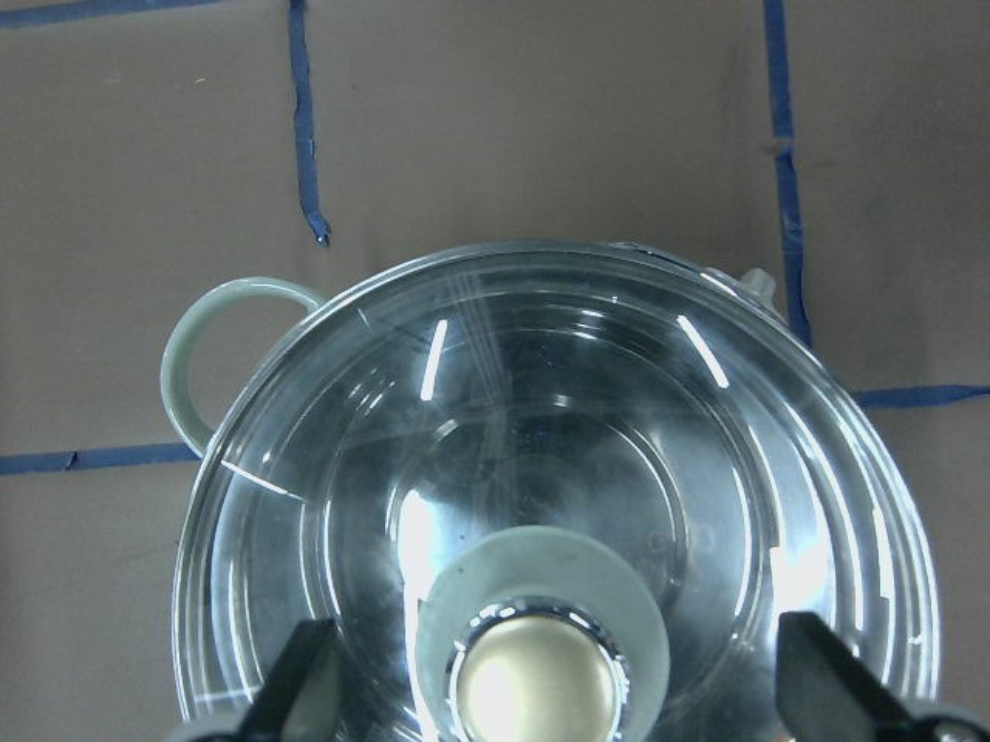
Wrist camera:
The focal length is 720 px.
Operator: How much more must the gripper move forward for its fingers to be level with the lid @ 740,452? [metres] Roughly is fine. Answer in JSON.
Robot: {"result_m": 0.12}
Operator: left or right to line up w/ the lid @ 740,452? Answer in JSON.
Robot: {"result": "right"}
